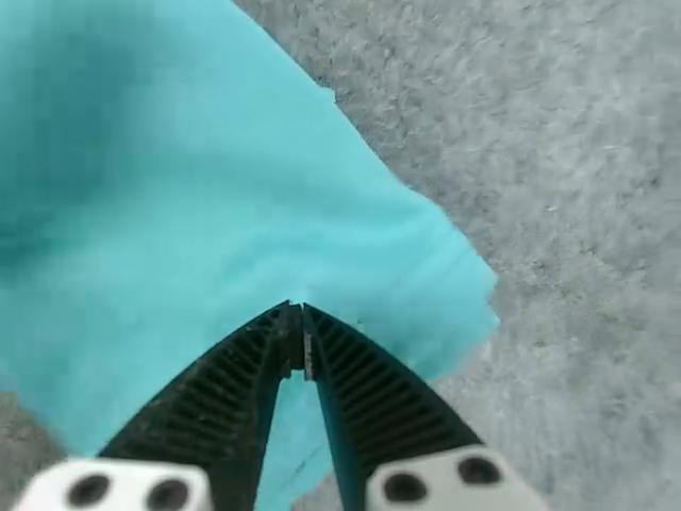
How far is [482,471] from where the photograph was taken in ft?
0.257

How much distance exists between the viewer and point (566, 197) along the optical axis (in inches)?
6.20

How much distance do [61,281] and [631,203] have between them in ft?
0.605

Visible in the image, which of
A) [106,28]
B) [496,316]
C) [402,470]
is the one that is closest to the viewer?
[402,470]

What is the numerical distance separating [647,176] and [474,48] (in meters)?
0.071

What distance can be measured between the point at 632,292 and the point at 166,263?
0.518ft

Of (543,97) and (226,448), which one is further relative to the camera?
(543,97)

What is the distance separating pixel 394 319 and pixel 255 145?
72 mm

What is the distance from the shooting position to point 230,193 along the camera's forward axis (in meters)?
0.143

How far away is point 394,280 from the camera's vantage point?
0.155m

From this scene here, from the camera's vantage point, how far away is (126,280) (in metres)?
0.152

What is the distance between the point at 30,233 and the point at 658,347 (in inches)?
8.51

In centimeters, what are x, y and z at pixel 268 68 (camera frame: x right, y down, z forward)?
(-1.9, -5.2, 13.9)

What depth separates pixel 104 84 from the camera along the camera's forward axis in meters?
0.133

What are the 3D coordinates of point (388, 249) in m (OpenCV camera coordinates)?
(0.018, 0.000, 0.152)

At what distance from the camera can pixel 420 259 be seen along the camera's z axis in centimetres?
15.6

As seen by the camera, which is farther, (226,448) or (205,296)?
(205,296)

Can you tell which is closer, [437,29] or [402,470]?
[402,470]

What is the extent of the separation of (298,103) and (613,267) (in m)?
0.119

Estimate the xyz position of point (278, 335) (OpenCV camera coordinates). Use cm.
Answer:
(-1.3, 2.1, 11.7)

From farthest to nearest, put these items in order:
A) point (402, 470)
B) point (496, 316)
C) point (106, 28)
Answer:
point (496, 316)
point (106, 28)
point (402, 470)

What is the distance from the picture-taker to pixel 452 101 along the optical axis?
14.7cm

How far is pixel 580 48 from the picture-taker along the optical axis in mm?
143
